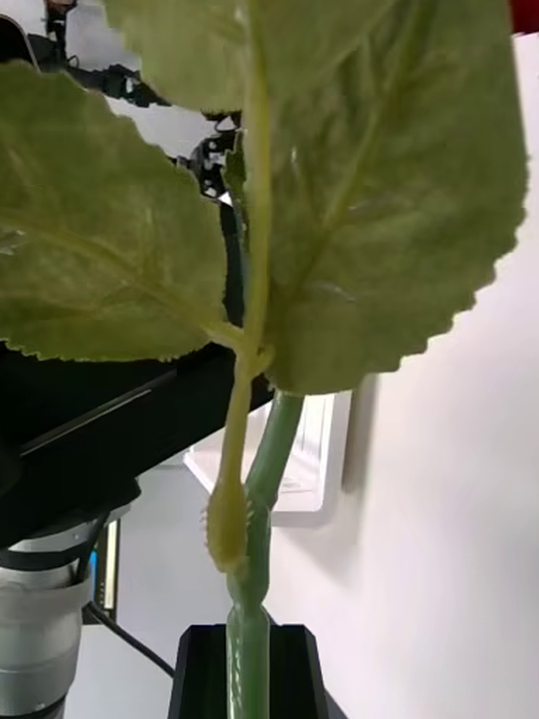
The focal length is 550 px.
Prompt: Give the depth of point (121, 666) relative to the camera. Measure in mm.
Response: Its depth is about 2345 millimeters.

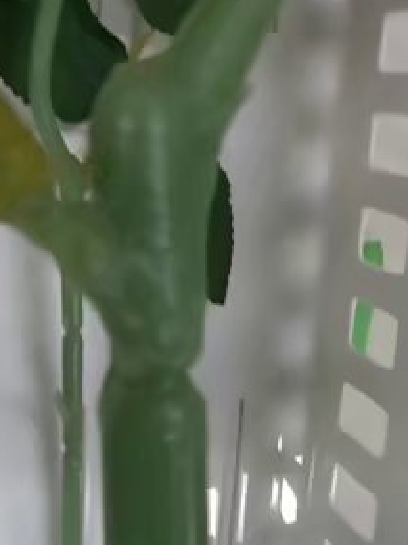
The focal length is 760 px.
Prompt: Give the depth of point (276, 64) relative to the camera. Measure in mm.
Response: Its depth is about 201 millimeters.

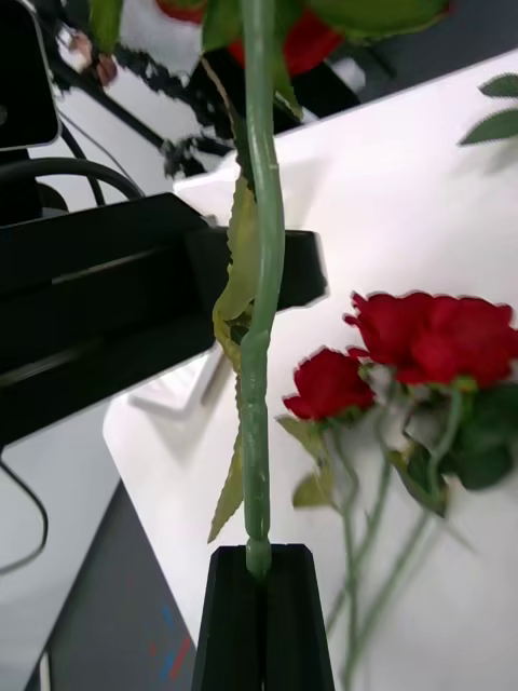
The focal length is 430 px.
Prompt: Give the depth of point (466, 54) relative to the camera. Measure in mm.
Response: Its depth is about 1521 millimeters.

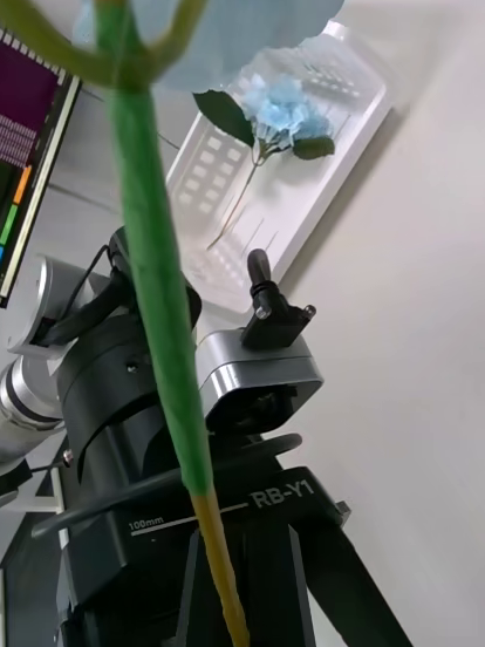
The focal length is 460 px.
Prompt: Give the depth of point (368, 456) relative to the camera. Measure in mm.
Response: Its depth is about 470 millimeters.

